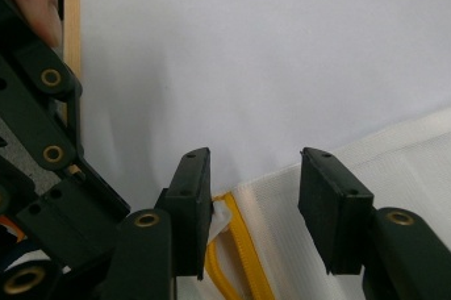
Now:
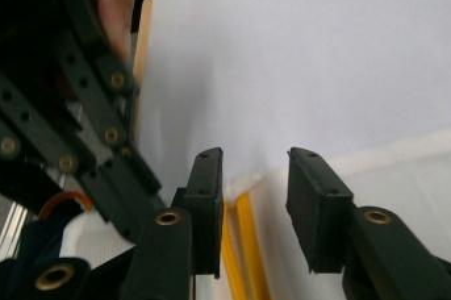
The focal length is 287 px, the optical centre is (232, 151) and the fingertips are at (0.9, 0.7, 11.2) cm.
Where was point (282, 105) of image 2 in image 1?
[253, 99]
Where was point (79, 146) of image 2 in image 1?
[5, 169]
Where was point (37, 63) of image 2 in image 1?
out of view
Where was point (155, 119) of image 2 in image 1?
[103, 123]
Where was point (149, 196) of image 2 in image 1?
[116, 224]
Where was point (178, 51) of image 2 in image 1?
[120, 40]
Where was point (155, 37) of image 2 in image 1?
[89, 23]
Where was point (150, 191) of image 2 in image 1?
[117, 218]
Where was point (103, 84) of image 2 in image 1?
[30, 84]
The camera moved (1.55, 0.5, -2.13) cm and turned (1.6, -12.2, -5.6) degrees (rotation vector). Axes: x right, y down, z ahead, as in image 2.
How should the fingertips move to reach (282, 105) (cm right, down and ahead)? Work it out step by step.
Same point in image 1: (253, 99)
Lens distortion: small
With the camera's turn undone = (253, 99) rotated by (-1.6, 12.2, 5.6) degrees = (321, 111)
Shift in x = 321 - 282 = 39 px
Pixels from centre = 321 - 232 = 89 px
Depth = (focal length * move right - pixels from centre * move ahead) / shift = (287 * 1.55 - 89 * (-2.13)) / 39 = (444.85 - (-189.57)) / 39 = 634.42 / 39 = 16.3 cm
Right of the camera = (x - centre x) * depth / focal length = (282 - 232) * 16.3 / 287 = 2.8 cm
Down from the camera = (y - centre y) * depth / focal length = (105 - 151) * 16.3 / 287 = -2.6 cm
Offset = (right, down, depth) - fingertips = (2.8, -2.6, 16.3) - (0.9, 0.7, 11.2) = (1.9, -3.3, 5.1) cm
Between the fingers? no
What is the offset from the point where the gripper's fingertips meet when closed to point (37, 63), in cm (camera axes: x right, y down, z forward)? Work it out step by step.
Same point in image 1: out of view, so can't triangulate
Depth ~ 12.2 cm
Right of the camera = (x - centre x) * depth / focal length = (37 - 232) * 12.2 / 287 = -8.3 cm
Down from the camera = (y - centre y) * depth / focal length = (63 - 151) * 12.2 / 287 = -3.7 cm
Offset = (right, down, depth) - fingertips = (-8.3, -3.7, 12.2) - (0.9, 0.7, 11.2) = (-9.2, -4.4, 1.0) cm
Between the fingers? no
